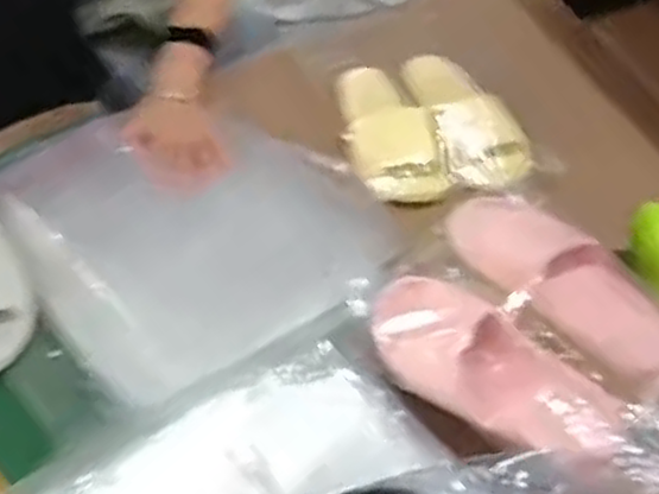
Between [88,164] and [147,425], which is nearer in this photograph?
[147,425]

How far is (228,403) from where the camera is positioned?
0.81 metres

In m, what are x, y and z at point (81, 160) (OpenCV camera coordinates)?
(-0.299, -0.104, 1.071)

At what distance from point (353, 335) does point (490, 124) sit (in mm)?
333

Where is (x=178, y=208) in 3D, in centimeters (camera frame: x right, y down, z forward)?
(-18.1, -4.6, 106.2)

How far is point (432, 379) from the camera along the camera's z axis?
2.698ft

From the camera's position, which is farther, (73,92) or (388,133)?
(73,92)

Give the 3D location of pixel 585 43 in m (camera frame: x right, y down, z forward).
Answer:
(0.358, -0.285, 1.218)

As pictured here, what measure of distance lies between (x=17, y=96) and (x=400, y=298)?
2.262 feet

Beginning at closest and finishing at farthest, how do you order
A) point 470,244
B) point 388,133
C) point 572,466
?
point 572,466, point 470,244, point 388,133

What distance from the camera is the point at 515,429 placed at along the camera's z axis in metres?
0.78

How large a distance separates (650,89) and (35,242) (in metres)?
0.79

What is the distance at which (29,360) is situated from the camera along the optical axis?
868 mm

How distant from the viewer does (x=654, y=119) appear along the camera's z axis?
113.4 cm

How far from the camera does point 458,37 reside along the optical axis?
4.372ft

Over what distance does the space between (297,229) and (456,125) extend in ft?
0.74

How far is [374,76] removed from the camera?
3.668 ft

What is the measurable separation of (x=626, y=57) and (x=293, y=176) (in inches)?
19.55

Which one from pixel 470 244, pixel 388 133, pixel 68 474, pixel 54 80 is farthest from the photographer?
pixel 54 80

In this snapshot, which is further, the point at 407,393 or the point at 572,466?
the point at 407,393

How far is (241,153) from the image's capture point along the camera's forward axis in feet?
3.42

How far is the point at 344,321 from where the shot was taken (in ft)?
2.90

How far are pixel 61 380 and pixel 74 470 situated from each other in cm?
10.0
